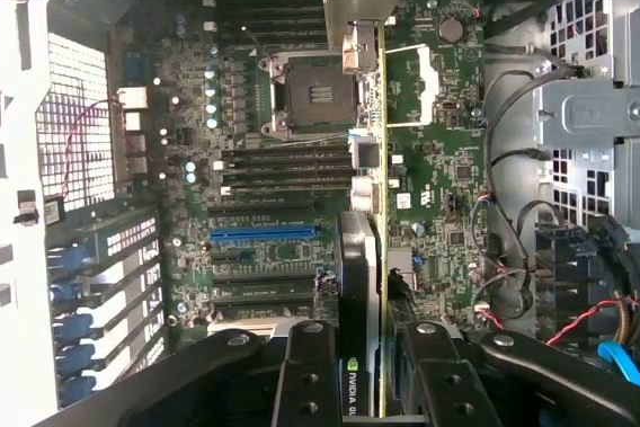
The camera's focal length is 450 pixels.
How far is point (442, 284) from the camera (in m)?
0.392
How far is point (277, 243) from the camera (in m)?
0.386
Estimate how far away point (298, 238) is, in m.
0.386
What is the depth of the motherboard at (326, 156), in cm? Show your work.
Physical size ≈ 29.2 cm
Edges: (140, 172), (481, 143)
Size in pixels = √((481 - 140)² + (172 - 143)²) = 342 px
Depth = focal length · physical size / size in pixels = 450 · 29.2 / 342 = 38.4 cm
